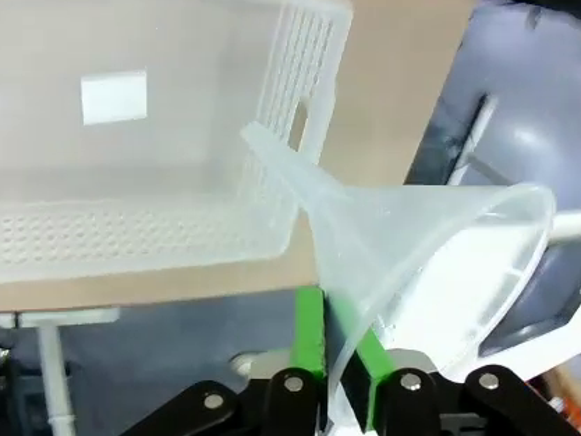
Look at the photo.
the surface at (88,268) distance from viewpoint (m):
0.355
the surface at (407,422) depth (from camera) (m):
0.090
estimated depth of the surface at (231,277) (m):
0.526
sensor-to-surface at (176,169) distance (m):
0.423
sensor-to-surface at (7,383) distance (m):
1.322
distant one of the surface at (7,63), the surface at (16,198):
surface at (16,198)
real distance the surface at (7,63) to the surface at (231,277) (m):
0.310
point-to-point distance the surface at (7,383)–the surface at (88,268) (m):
1.294
